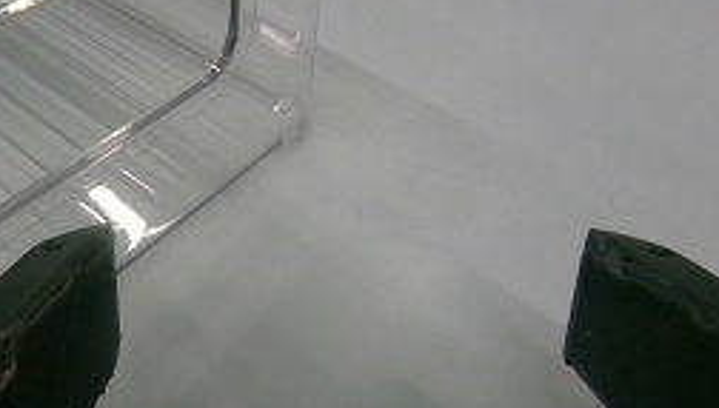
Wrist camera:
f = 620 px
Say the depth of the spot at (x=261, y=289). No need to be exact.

14 cm

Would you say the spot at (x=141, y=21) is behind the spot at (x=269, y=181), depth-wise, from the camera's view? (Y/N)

Y

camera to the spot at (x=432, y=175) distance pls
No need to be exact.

17 cm

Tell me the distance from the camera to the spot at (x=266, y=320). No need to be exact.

13 cm

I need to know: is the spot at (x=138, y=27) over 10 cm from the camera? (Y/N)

Y

